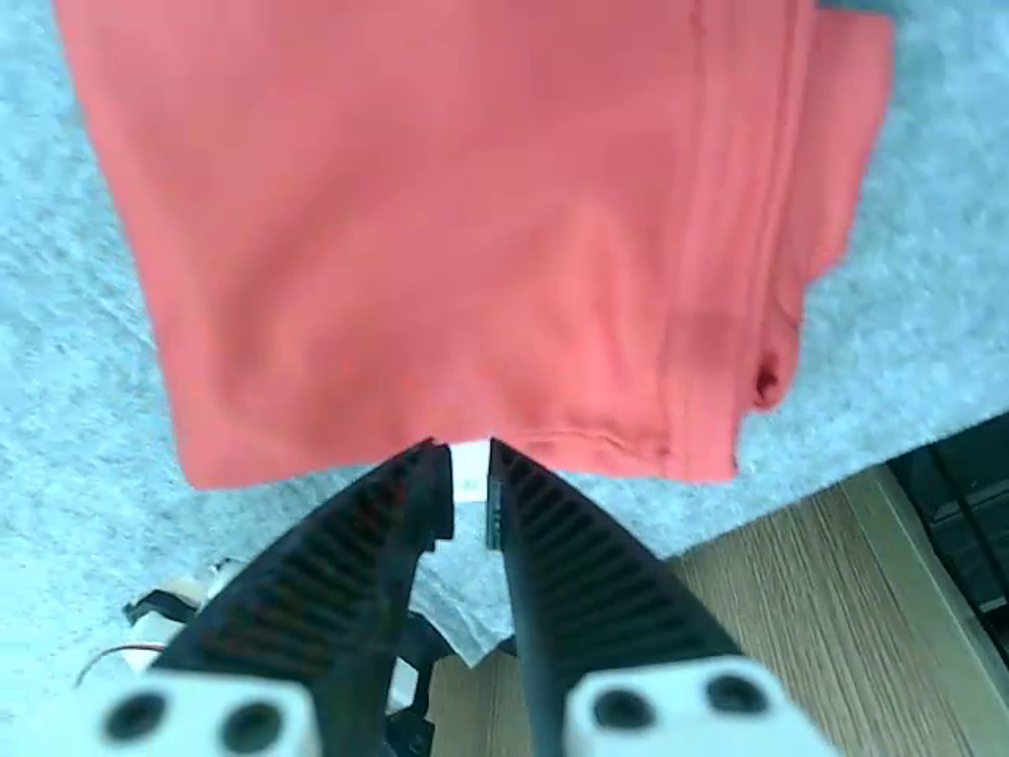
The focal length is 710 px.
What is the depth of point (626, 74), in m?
0.148
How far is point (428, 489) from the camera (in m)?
0.122
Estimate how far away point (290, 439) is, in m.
0.199
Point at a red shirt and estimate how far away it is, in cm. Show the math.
Pixel: (426, 221)
Edge pixels: (131, 244), (844, 244)
Size in the image = 844 − 131 = 713 px
Actual size ≈ 17.4 cm
Depth = focal length × actual size / size in the image = 710 × 17.4 / 713 = 17.3 cm
